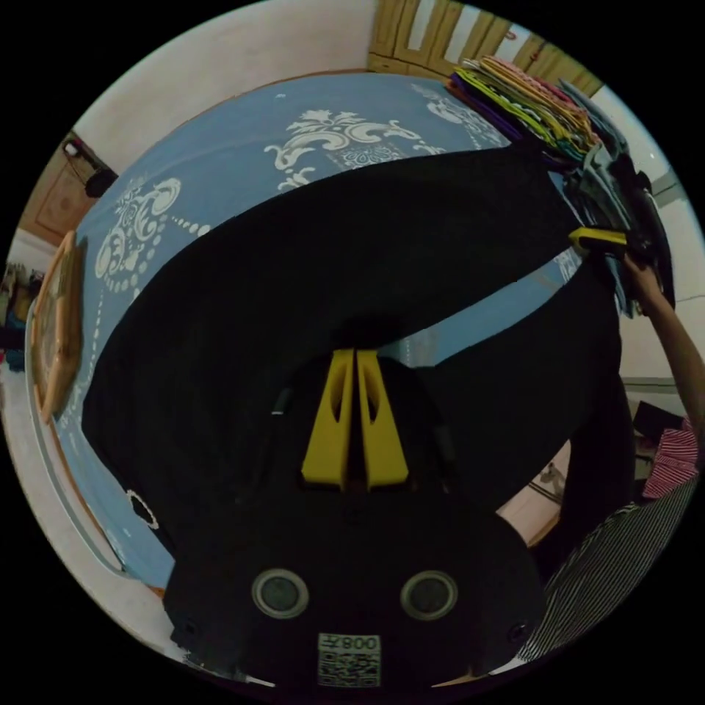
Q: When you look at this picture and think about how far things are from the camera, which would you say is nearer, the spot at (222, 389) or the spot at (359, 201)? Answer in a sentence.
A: That would be the spot at (222, 389).
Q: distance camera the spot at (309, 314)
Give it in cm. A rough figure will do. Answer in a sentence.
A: That's 19 centimetres.
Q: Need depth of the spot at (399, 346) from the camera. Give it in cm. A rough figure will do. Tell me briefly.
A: Around 21 centimetres.
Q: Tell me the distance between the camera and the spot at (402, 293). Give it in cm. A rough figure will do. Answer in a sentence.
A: The spot at (402, 293) sits about 20 centimetres away.
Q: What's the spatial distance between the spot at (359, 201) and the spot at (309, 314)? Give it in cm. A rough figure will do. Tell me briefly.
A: Close to 15 centimetres.
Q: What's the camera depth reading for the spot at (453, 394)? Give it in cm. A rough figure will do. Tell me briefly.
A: Close to 20 centimetres.
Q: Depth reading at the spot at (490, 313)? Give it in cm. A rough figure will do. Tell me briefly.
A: Roughly 22 centimetres.
